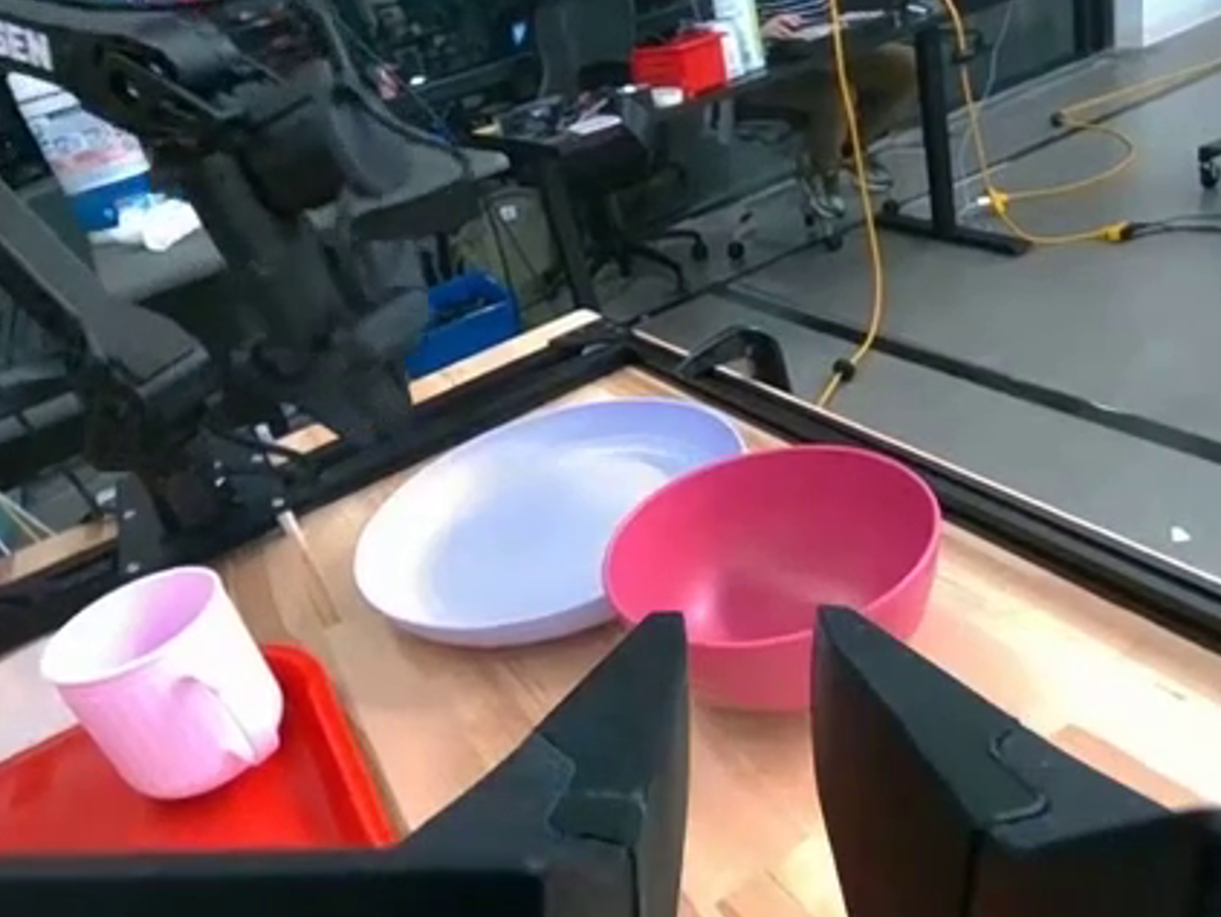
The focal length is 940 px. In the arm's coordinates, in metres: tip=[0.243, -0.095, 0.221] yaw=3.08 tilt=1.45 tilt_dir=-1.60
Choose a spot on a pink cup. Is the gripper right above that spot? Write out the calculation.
Pink cup: at (157, 669)
Spot straight below the gripper: below the picture
Gap right in the picture ≈ -0.283 m
Gap up in the picture ≈ 0.246 m
Picture right, in the arm's axes = (cos(yaw), sin(yaw)) = (cos(3.08), sin(3.08)) = (-0.998, 0.062)
Picture up, in the arm's axes = (-sin(yaw), cos(yaw)) = (-0.062, -0.998)
Move = gap right × picture right + gap up × picture up = -0.283 × (-0.998, 0.062) + 0.246 × (-0.062, -0.998) = (0.267, -0.263) m
New position = tip + move = (0.243, -0.095) + (0.267, -0.263) = (0.510, -0.358) m
Length of the move = √(0.267² + (-0.263)²) = 0.375 m
Lined up (within 0.02 m)? 0.375 ≥ 0.02, so no
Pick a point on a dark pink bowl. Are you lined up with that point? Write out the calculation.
Dark pink bowl: at (788, 530)
Spot straight below the gripper: below the picture
Gap right in the picture ≈ 0.006 m
Gap up in the picture ≈ 0.323 m
Picture right, in the arm's axes = (cos(yaw), sin(yaw)) = (cos(3.08), sin(3.08)) = (-0.998, 0.062)
Picture up, in the arm's axes = (-sin(yaw), cos(yaw)) = (-0.062, -0.998)
Move = gap right × picture right + gap up × picture up = 0.006 × (-0.998, 0.062) + 0.323 × (-0.062, -0.998) = (-0.026, -0.322) m
New position = tip + move = (0.243, -0.095) + (-0.026, -0.322) = (0.217, -0.417) m
Length of the move = √((-0.026)² + (-0.322)²) = 0.323 m
Lined up (within 0.02 m)? 0.323 ≥ 0.02, so no
